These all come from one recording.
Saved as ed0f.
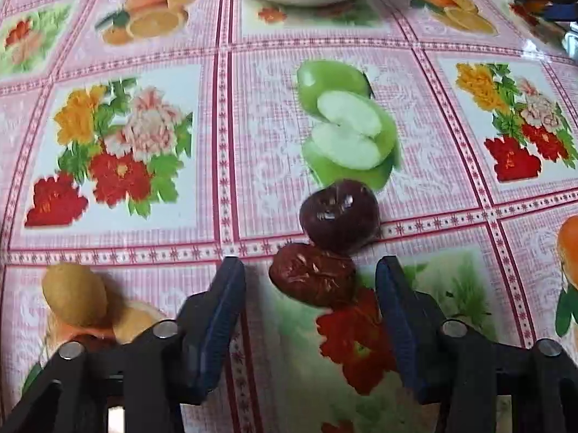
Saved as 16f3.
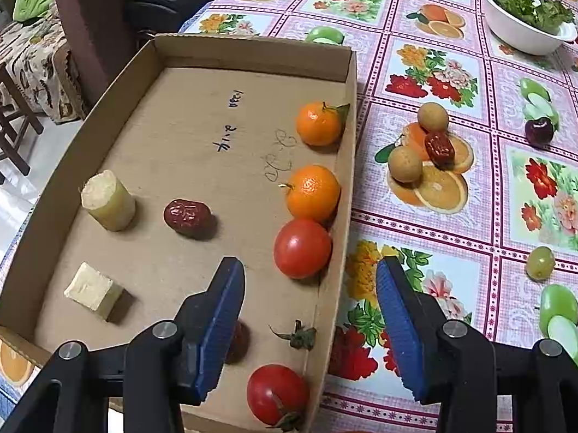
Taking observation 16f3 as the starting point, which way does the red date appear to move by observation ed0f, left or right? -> Right
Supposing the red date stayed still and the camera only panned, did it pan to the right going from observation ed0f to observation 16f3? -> Yes
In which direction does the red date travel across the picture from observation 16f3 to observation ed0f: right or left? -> Right
